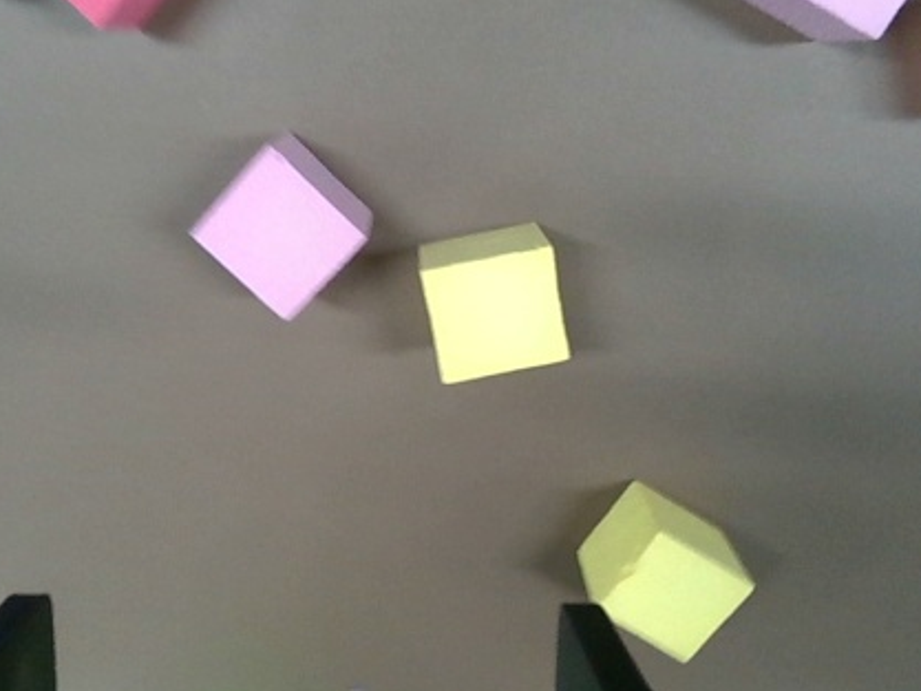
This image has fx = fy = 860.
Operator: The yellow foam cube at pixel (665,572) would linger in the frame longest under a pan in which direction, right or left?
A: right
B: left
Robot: A
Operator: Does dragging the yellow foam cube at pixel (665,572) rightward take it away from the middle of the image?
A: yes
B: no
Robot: A
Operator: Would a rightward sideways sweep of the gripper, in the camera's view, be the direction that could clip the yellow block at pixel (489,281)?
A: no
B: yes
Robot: B
